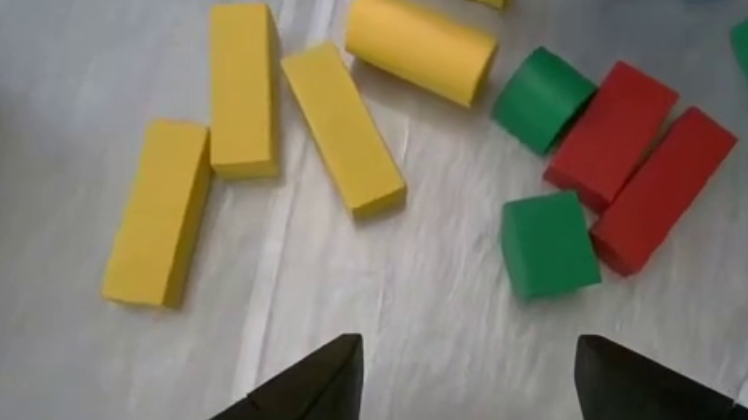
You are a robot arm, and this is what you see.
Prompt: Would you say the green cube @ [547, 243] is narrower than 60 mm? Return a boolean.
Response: true

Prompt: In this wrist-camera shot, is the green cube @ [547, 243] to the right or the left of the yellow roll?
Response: right

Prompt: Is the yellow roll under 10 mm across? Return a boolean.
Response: false

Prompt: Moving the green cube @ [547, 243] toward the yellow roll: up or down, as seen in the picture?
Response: up

